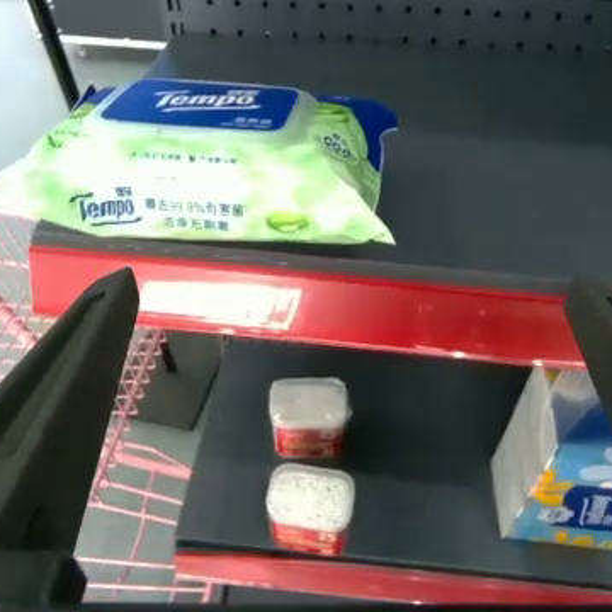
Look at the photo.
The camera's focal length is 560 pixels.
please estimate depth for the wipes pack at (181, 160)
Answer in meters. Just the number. 0.27
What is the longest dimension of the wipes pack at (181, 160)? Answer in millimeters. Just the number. 190
